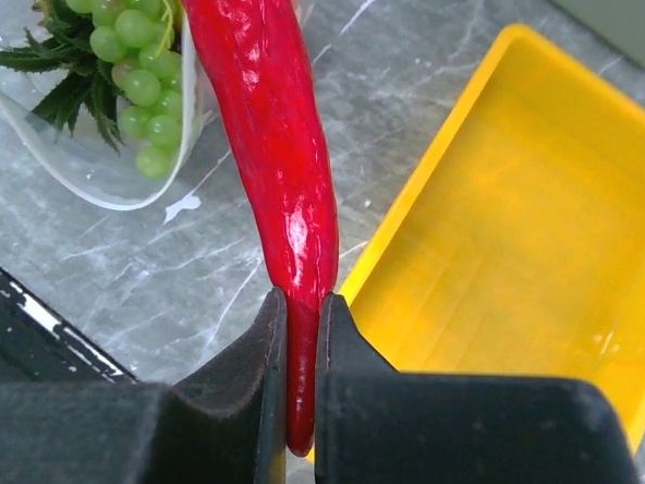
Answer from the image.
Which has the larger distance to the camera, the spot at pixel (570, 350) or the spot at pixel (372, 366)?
The spot at pixel (570, 350).

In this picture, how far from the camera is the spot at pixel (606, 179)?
About 0.437 m.

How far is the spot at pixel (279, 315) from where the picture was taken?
About 0.120 m.

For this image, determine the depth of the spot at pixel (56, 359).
About 0.350 m.

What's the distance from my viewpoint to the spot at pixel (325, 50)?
About 0.422 m.

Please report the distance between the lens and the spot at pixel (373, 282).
About 0.390 m.

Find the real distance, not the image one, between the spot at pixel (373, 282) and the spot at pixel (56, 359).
About 0.248 m.

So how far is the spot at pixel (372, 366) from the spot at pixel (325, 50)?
About 0.388 m.

